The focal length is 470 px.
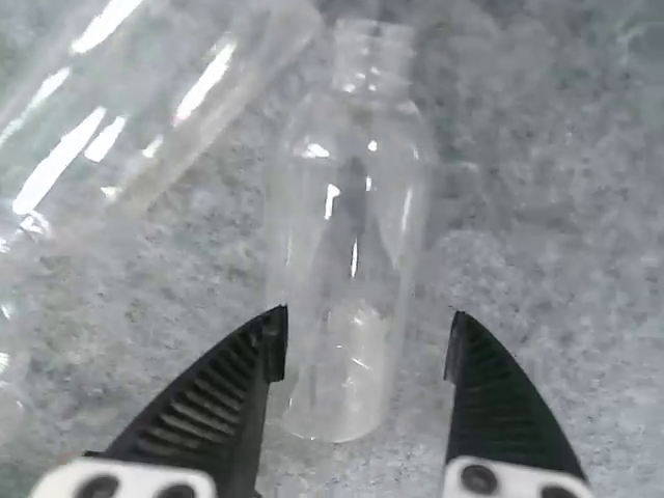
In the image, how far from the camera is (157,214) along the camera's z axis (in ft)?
0.497

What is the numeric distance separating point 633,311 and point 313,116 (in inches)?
4.97

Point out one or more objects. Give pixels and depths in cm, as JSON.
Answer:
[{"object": "uncapped bottle", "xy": [353, 208], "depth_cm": 14.8}]

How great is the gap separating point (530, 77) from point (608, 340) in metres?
0.097

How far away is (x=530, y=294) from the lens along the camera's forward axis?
0.160m

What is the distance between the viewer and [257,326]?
12.0 centimetres

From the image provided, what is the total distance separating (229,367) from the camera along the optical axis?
0.345ft

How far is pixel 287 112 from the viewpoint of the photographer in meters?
0.137

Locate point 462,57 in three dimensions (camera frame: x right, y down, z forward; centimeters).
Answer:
(3.3, -5.3, 12.9)

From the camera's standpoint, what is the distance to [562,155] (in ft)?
0.457

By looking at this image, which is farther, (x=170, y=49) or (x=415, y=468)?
(x=415, y=468)

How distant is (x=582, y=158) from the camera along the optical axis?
139mm

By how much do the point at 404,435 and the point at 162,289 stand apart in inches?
4.28

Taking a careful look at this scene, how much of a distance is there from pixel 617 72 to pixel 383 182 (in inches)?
2.78

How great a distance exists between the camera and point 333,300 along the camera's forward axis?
0.526ft

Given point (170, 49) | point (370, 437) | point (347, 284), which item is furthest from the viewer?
point (370, 437)

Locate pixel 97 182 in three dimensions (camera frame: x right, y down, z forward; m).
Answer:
(-0.077, -0.021, 0.148)

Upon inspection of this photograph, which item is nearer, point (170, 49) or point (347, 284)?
point (170, 49)
